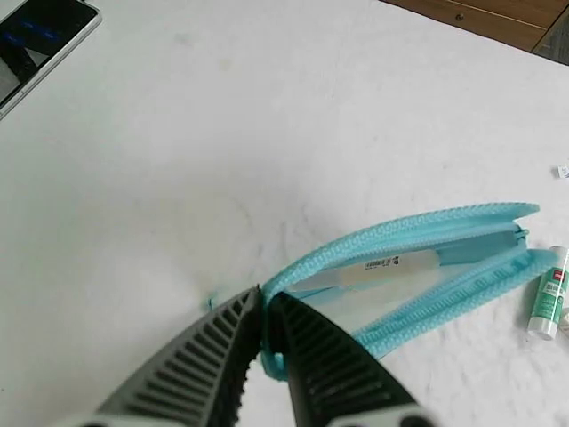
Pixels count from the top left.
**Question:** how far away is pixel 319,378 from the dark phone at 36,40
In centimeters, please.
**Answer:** 49.9 cm

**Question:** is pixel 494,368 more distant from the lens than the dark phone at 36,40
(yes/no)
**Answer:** no

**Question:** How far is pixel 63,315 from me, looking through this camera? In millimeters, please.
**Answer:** 330 mm

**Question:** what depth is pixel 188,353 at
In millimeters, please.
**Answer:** 98 mm

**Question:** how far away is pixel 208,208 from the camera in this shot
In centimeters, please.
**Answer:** 36.4 cm

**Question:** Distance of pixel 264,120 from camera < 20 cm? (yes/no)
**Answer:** no

